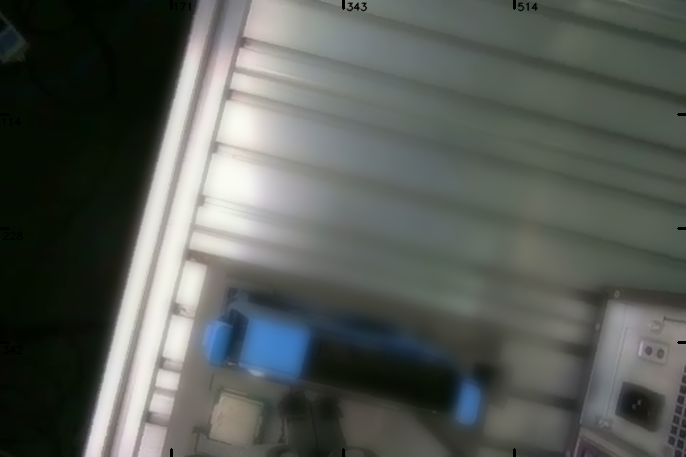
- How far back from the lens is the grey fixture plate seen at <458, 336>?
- 0.368 metres.
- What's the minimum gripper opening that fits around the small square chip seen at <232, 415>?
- 0.034 metres.
